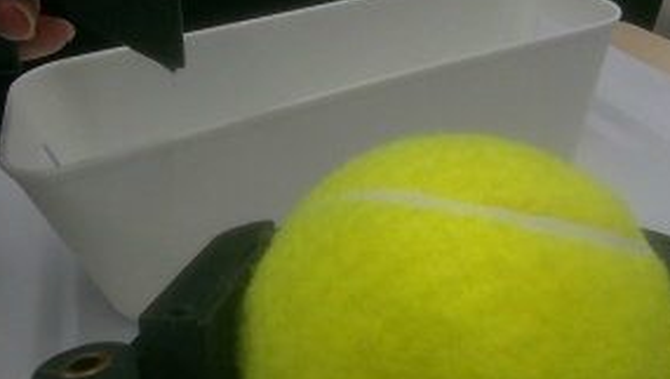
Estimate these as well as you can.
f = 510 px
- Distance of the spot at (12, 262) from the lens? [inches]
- The range from the camera to the spot at (12, 262) is 11.5 in.
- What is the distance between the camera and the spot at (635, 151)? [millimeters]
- The spot at (635, 151) lies at roughly 307 mm from the camera.
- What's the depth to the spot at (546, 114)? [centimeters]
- The camera sees the spot at (546, 114) at a depth of 25.6 cm.
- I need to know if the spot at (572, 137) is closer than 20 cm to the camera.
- no
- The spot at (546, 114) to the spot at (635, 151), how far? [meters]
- The spot at (635, 151) lies at a distance from the spot at (546, 114) of about 0.098 m.
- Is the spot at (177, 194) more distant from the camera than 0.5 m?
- no
